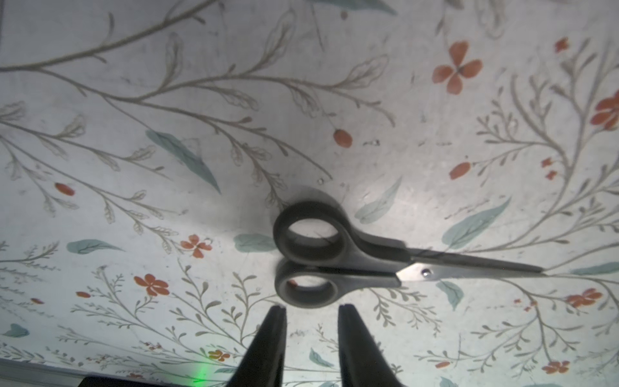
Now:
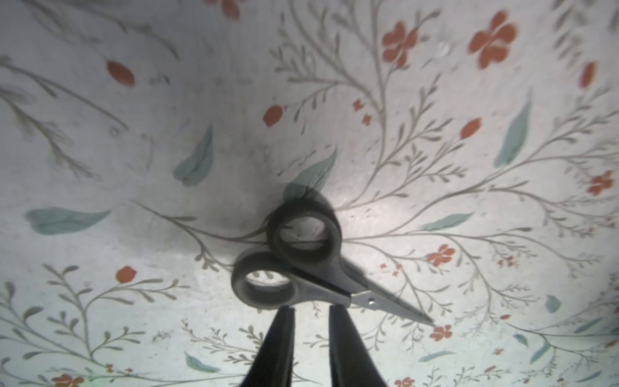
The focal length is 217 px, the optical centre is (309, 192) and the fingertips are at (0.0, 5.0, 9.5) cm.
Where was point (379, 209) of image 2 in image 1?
[533, 252]
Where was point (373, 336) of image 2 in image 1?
[482, 360]
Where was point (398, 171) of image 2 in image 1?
[567, 220]
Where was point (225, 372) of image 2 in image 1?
[337, 367]
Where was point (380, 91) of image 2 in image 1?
[576, 150]
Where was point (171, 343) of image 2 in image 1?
[303, 340]
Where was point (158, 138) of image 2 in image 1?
[353, 187]
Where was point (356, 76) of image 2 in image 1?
[555, 138]
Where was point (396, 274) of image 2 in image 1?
[528, 309]
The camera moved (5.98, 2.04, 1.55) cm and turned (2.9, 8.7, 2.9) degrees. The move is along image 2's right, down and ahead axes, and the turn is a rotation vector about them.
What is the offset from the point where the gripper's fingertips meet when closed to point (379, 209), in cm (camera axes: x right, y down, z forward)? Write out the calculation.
Match in image 1: (533, 252)
Lens distortion: small
Corrected for the turn = (533, 252) rotated by (-2.9, -8.7, -2.9) degrees = (479, 246)
Parallax in x = 479 − 379 = 100 px
Pixels from centre = 479 − 309 = 170 px
Depth = (focal length × move right − pixels from centre × move ahead) / parallax = (217 × 5.98 − 170 × 1.55) / 100 = (1297.66 − 263.5) / 100 = 1034.16 / 100 = 10.3 cm
Right of the camera = (x − centre x) × depth / focal length = (379 − 309) × 10.3 / 217 = 3.3 cm
Down from the camera = (y − centre y) × depth / focal length = (209 − 192) × 10.3 / 217 = 0.8 cm
From the fingertips = (right, down, depth) − fingertips = (3.3, 0.8, 10.3) − (0.0, 5.0, 9.5) = (3.3, -4.2, 0.8) cm
Would the fingertips close on that exact spot? no
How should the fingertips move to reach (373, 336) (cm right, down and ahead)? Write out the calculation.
Match in image 1: (482, 360)
Lens distortion: small
Corrected for the turn = (482, 360) rotated by (-2.9, -8.7, -2.9) degrees = (446, 352)
Parallax in x = 446 − 373 = 73 px
Pixels from centre = 446 − 309 = 137 px
Depth = (focal length × move right − pixels from centre × move ahead) / parallax = (217 × 5.98 − 137 × 1.55) / 73 = (1297.66 − 212.35) / 73 = 1085.31 / 73 = 14.9 cm
Right of the camera ≈ 4.4 cm
Down from the camera ≈ 9.3 cm
From the fingertips = (right, down, depth) − fingertips = (4.4, 9.3, 14.9) − (0.0, 5.0, 9.5) = (4.4, 4.3, 5.4) cm
Would the fingertips close on that exact spot? no
